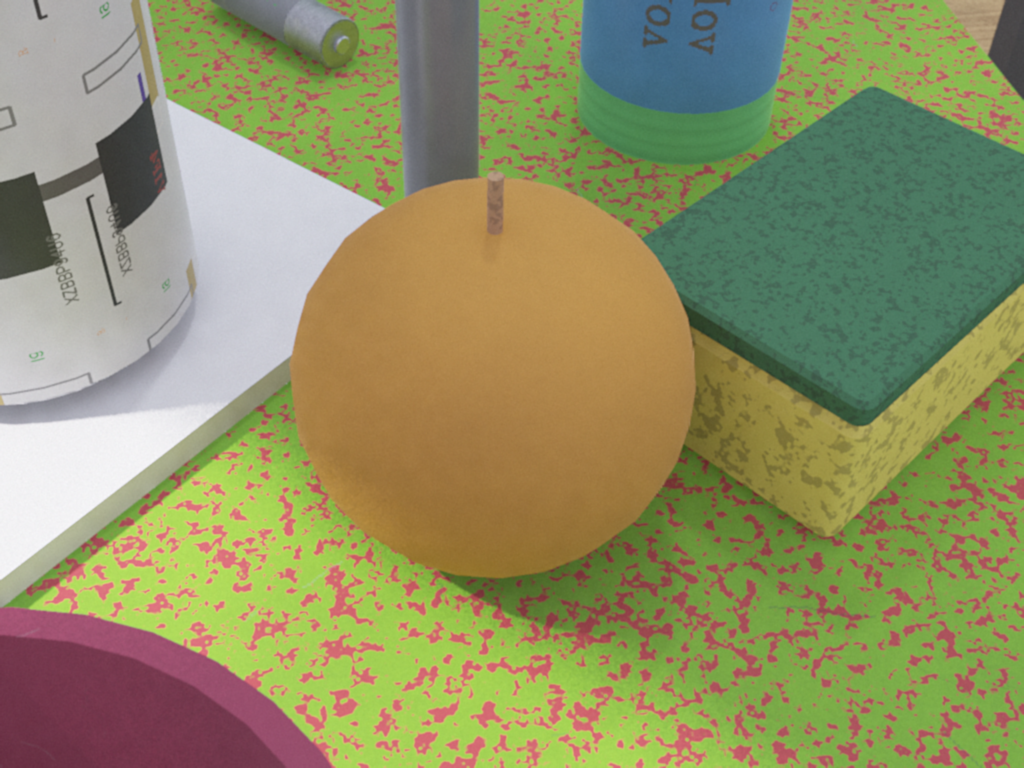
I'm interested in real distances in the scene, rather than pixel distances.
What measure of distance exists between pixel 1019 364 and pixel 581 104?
0.418ft

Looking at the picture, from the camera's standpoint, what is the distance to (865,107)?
0.277 metres

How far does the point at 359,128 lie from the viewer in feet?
1.090

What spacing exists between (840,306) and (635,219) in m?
0.086

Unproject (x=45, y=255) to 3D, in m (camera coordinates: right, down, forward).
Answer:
(-0.081, -0.022, 0.224)

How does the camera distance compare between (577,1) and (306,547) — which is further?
(577,1)

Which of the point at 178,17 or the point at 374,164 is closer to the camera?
the point at 374,164

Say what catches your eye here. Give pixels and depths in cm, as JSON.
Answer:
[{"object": "battery", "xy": [301, 27], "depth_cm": 34.6}]

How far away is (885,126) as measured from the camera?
10.70 inches

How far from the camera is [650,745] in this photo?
0.209 meters

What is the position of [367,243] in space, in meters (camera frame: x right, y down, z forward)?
(-0.023, -0.022, 0.206)

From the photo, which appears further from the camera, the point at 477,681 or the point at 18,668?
the point at 477,681

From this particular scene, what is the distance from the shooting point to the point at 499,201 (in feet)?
0.641

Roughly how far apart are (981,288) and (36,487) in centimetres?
17.6

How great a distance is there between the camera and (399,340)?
0.631ft

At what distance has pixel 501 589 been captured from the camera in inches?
9.06

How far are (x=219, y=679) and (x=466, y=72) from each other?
167mm

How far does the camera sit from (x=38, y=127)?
8.23 inches
